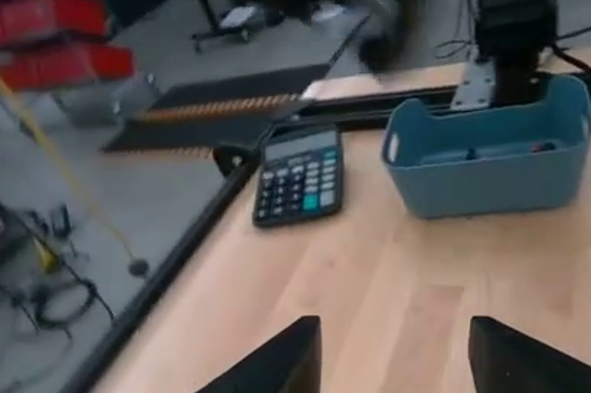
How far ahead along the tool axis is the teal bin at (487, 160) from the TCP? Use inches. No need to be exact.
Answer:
13 in
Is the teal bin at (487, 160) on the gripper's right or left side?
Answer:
right
